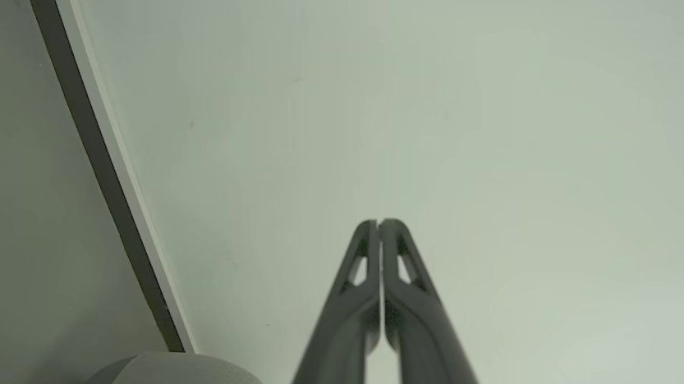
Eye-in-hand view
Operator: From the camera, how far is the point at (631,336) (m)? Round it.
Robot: 0.83 m
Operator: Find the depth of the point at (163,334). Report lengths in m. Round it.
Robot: 0.95 m
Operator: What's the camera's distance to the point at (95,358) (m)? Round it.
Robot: 0.74 m
